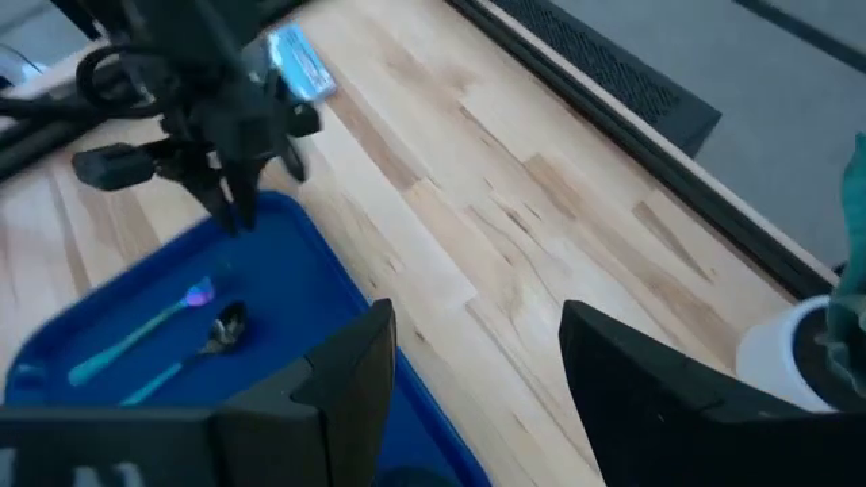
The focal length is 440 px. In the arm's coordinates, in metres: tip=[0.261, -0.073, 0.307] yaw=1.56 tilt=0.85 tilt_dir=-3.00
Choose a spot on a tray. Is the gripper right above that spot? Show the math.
Tray: at (292, 284)
Going straight down, the gripper lands at: (511, 431)
Error right in the image: about -0.225 m
Error up in the image: about 0.148 m
Image right, in the arm's axes = (cos(yaw), sin(yaw)) = (cos(1.56), sin(1.56)) = (0.011, 1.000)
Image up, in the arm's axes = (-sin(yaw), cos(yaw)) = (-1.000, 0.011)
Move = error right * image right + error up * image up = -0.225 * (0.011, 1.000) + 0.148 * (-1.000, 0.011) = (-0.150, -0.223) m
Target = tip + move = (0.261, -0.073) + (-0.150, -0.223) = (0.111, -0.296) m
Distance to move = sqrt((-0.150)^2 + (-0.223)^2) = 0.269 m
Lined up (within 0.02 m)? 0.269 >= 0.02, so no
